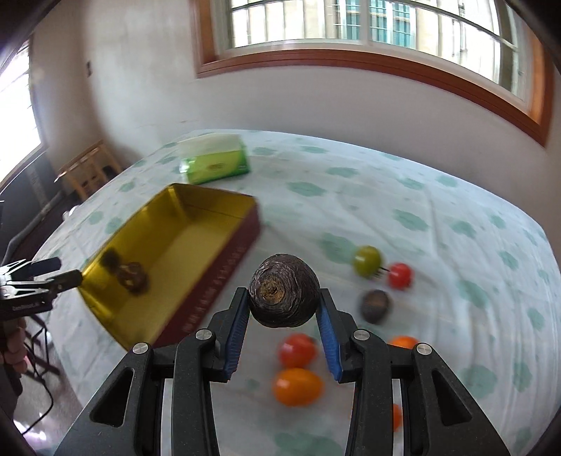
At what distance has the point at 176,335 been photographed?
17.0cm

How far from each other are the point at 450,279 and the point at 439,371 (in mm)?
241

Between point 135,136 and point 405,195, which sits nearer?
point 405,195

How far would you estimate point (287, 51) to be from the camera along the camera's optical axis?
57.5 cm

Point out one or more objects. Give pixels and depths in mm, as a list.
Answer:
- tin (196, 239): 296 mm
- green tomato (366, 259): 223 mm
- dark fruit (375, 306): 191 mm

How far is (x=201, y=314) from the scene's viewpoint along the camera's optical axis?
20.3cm

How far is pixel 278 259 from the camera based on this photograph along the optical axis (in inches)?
4.58

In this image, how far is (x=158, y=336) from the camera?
0.484 ft

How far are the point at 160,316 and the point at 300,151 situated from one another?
1.473 ft

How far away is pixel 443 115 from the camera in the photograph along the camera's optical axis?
0.47 meters

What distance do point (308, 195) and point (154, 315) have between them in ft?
0.97

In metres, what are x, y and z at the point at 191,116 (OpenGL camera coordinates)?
(-0.499, 0.667, -0.989)

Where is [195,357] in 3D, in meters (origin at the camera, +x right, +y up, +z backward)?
(-0.030, -0.043, -0.063)

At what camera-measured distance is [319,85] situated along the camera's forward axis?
62.9 cm

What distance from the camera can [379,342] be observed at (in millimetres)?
71

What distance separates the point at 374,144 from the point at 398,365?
0.78m

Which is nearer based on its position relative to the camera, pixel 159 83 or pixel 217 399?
pixel 217 399

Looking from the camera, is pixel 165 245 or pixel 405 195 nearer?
pixel 165 245
